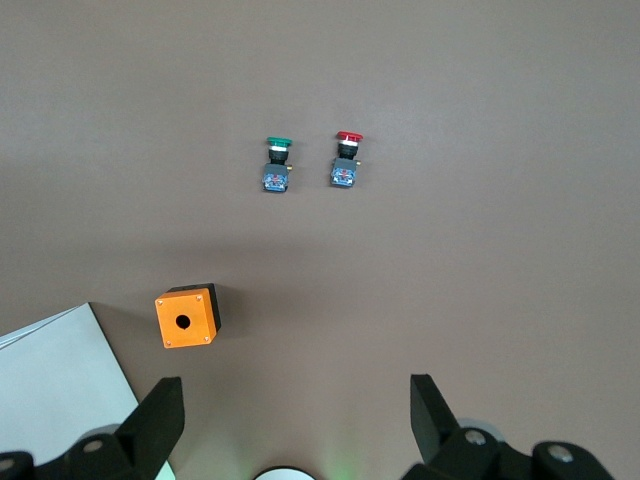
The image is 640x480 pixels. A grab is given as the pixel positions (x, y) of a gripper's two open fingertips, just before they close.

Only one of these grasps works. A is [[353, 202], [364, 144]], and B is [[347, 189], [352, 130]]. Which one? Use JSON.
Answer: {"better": "B", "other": "slips"}

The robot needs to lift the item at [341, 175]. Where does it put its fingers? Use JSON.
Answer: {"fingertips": [[329, 156], [362, 162]]}

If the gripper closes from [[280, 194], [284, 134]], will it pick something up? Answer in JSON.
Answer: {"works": true}

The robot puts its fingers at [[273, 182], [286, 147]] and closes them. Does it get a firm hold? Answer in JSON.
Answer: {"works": false, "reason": "too_narrow"}

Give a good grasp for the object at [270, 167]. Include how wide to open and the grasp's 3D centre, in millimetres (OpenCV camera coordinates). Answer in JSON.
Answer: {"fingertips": [[261, 161], [297, 167]], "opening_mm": 56, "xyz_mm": [-65, -116, 586]}

